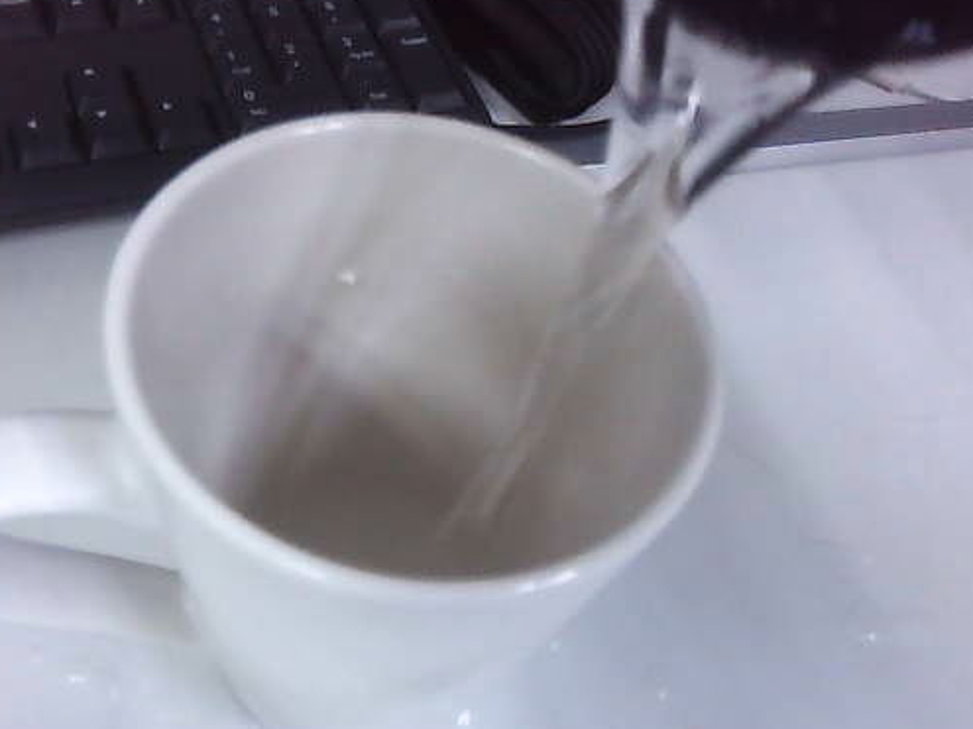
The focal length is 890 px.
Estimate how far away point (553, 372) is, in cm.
16.6
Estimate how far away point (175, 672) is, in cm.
21.4
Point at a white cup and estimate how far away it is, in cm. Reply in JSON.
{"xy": [396, 242], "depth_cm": 16.0}
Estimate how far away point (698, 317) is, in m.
0.131
